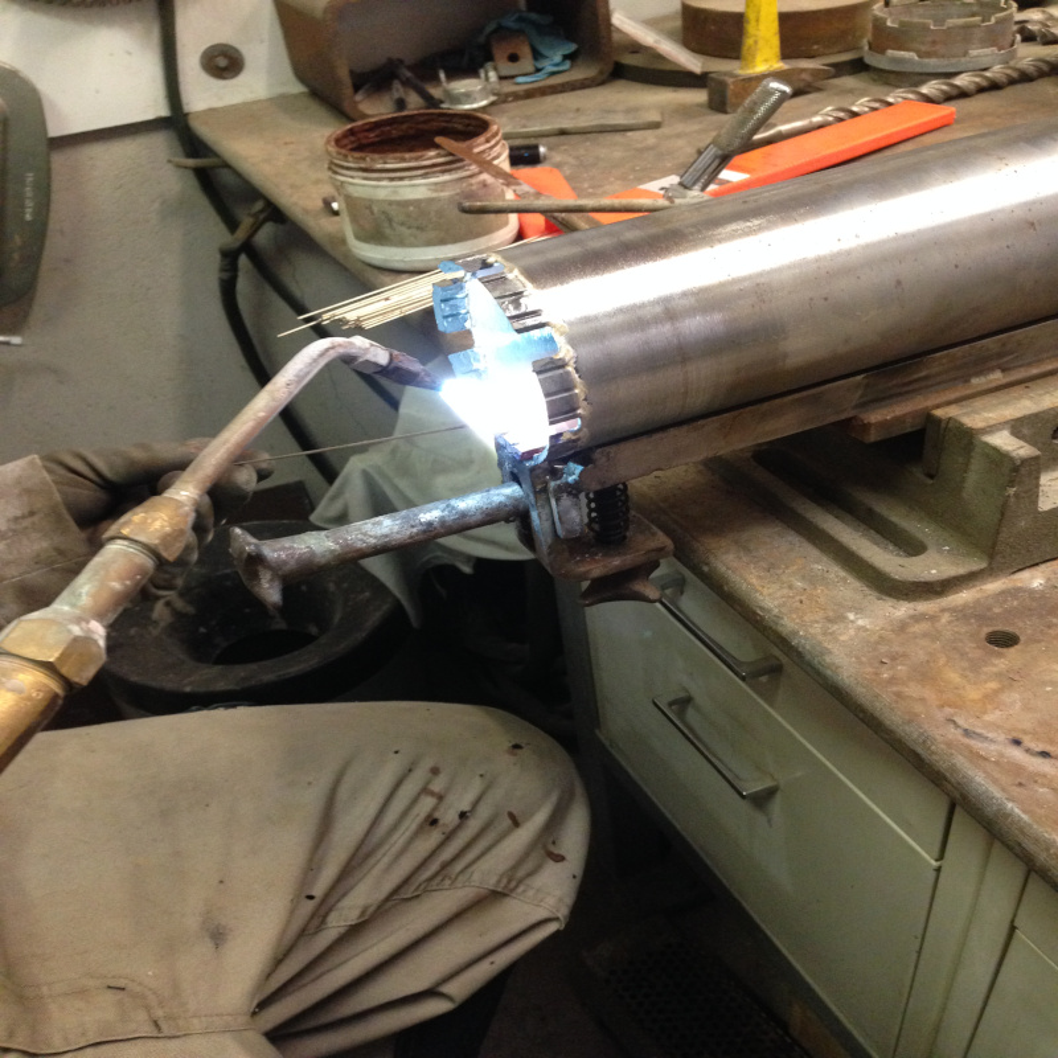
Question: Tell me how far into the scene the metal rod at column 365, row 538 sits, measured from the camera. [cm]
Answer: Somewhere near 80.4 cm.

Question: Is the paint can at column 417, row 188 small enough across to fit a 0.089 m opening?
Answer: no

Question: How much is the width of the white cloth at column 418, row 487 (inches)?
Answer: roughly 8.0 in

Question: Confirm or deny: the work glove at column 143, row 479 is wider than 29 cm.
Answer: no

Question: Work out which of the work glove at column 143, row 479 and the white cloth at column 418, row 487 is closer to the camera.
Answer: The work glove is closest.

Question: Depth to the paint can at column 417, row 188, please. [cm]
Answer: Maybe 108.4 cm.

